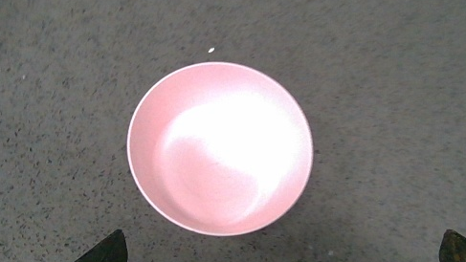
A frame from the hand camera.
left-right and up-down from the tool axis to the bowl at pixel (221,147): Left 3 cm / down 7 cm
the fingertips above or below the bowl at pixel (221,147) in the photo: Below
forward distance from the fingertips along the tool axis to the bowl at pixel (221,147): 18 cm
